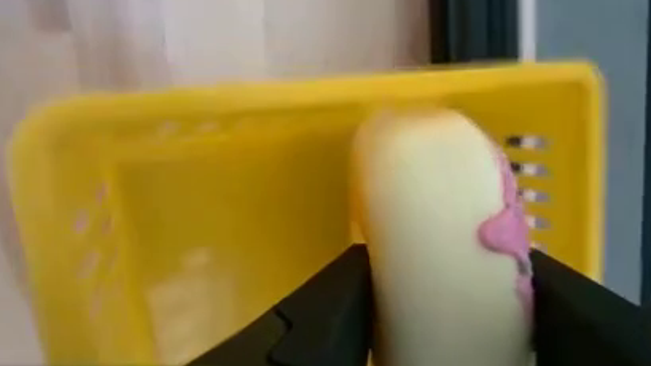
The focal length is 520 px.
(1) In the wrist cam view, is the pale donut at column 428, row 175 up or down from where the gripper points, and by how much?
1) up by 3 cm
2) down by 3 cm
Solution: 1
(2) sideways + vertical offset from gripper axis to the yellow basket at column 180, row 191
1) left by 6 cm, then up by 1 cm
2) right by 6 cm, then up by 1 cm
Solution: 1
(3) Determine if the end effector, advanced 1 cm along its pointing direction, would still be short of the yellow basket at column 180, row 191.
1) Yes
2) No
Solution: 1
